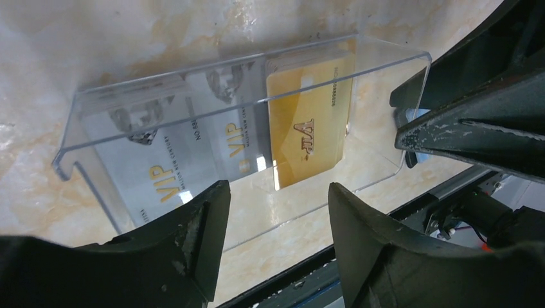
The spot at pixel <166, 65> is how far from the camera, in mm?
It's roughly 156 mm from the lens.
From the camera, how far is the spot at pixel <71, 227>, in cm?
The depth is 17.9 cm.
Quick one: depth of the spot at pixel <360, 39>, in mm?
211 mm.
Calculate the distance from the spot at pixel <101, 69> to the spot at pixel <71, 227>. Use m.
0.108 m
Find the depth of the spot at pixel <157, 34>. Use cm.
Looks like 14.6 cm.
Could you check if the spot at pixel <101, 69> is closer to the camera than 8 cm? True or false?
False.
